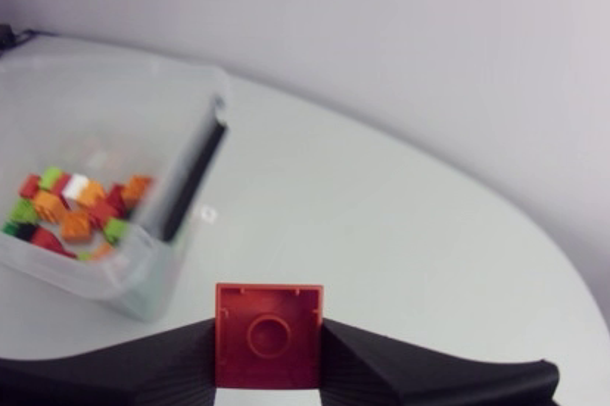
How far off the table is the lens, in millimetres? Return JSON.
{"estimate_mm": 309}

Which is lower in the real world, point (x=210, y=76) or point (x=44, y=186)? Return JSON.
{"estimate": "point (x=44, y=186)"}

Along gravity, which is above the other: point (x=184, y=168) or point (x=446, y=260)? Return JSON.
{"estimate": "point (x=184, y=168)"}

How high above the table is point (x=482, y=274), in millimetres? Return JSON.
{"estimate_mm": 0}

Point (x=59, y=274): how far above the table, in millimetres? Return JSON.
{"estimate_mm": 173}

